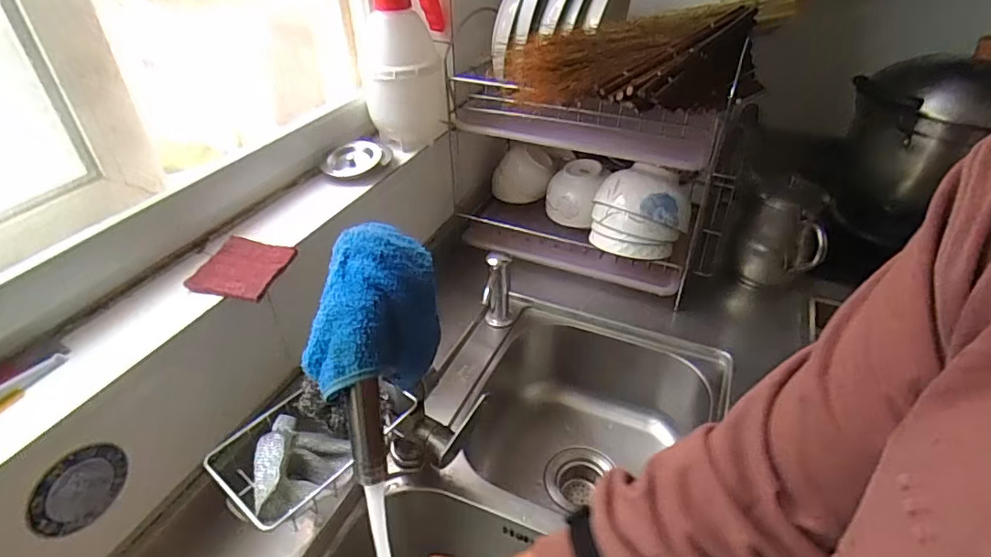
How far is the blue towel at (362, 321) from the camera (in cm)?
39.0
